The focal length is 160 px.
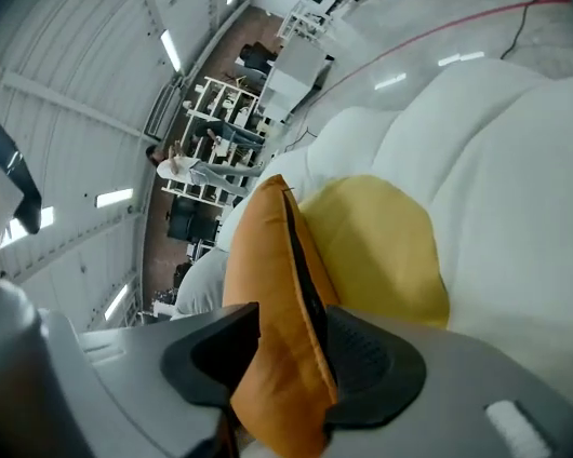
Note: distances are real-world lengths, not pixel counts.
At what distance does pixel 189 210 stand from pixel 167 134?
213.1 centimetres

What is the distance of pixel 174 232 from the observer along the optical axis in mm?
3980

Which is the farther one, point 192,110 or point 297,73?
point 192,110

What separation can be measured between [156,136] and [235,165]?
7.201 ft

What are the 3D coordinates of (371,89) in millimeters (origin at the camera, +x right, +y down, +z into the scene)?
(372, -619, 541)

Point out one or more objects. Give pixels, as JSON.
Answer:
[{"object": "yellow cushion", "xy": [377, 246]}]

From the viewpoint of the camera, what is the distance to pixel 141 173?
3268 millimetres

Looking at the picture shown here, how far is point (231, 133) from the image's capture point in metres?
2.860

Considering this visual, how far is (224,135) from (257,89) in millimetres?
2079

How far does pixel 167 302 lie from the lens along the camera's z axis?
217.1cm

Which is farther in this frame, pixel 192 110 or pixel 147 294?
pixel 147 294

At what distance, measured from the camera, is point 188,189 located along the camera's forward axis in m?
3.772

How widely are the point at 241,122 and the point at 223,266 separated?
13.908 ft

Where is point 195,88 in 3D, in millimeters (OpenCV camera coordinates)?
(-2436, -3704, 3204)

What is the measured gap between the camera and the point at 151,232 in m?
4.050

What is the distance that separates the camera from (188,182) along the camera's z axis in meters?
1.753

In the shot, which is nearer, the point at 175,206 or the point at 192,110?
the point at 192,110

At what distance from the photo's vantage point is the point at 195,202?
3966mm
